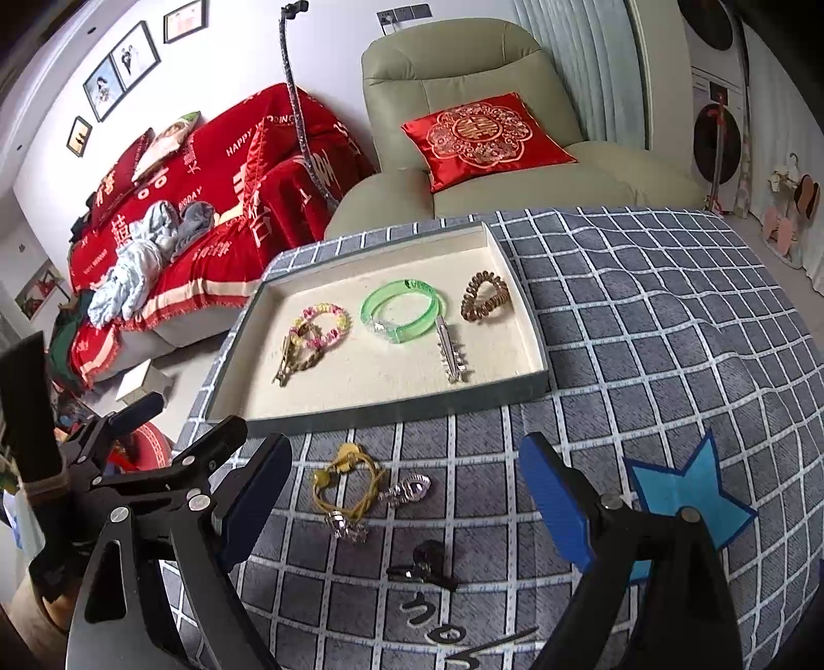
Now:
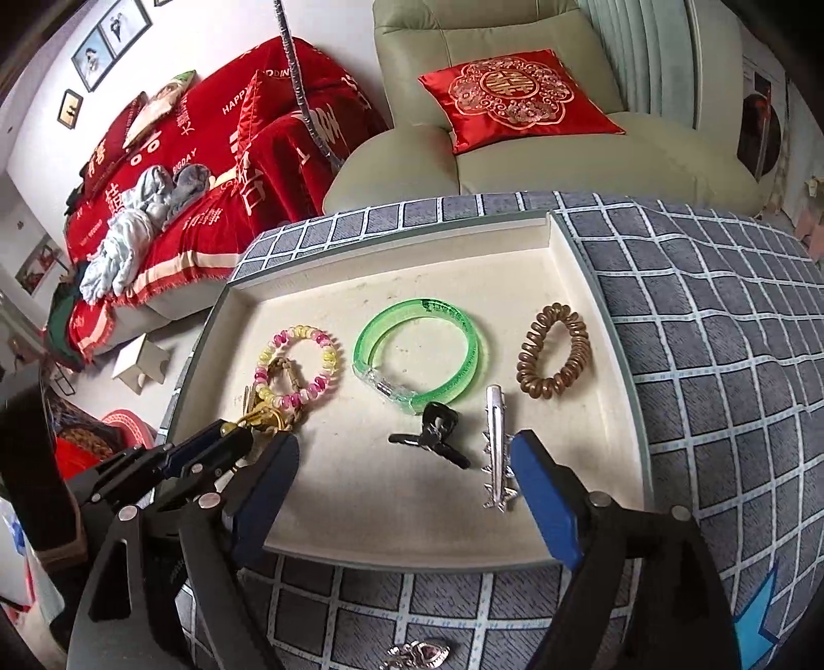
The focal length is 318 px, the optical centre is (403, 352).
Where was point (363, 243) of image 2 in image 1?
[362, 250]
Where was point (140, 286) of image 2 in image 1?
[149, 312]
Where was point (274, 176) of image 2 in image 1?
[280, 213]
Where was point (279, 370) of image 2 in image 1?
[305, 331]
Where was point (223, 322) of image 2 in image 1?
[260, 308]
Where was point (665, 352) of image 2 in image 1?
[567, 295]
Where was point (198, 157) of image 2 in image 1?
[203, 196]
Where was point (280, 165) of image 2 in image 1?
[285, 204]
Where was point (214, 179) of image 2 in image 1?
[218, 216]
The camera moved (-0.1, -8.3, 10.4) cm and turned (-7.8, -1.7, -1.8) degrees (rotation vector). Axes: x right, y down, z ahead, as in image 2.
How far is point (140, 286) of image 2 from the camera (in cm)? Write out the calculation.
In image 1: (149, 312)
Lens distortion: too large to triangulate
Depth by eye: about 90.1 cm
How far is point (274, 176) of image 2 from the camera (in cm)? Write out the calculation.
In image 1: (280, 213)
Lens distortion: too large to triangulate
Depth by eye: about 62.0 cm
